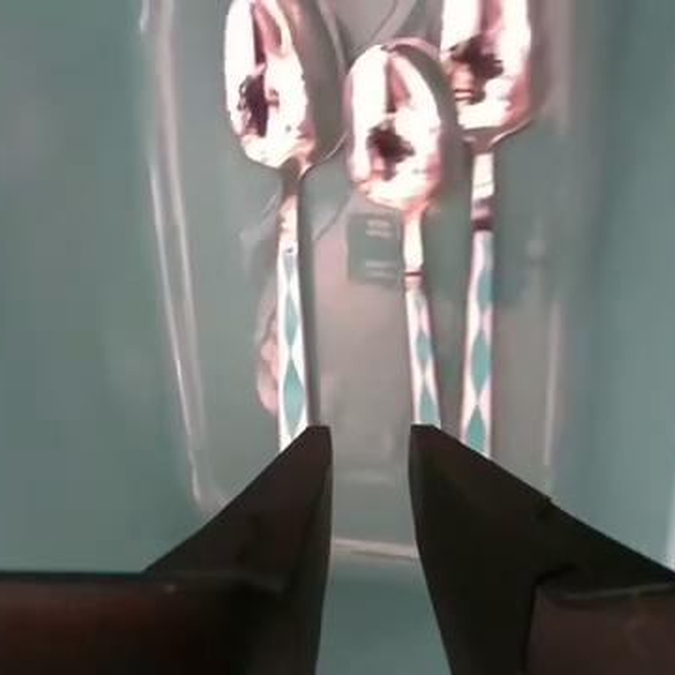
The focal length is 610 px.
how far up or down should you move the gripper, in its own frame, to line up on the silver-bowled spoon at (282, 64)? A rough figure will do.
up by 0.07m
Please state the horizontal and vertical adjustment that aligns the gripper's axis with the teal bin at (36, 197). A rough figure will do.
left by 0.09m / up by 0.03m
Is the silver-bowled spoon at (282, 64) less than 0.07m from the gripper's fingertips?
no
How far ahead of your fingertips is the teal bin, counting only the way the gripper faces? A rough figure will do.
approximately 0.09m
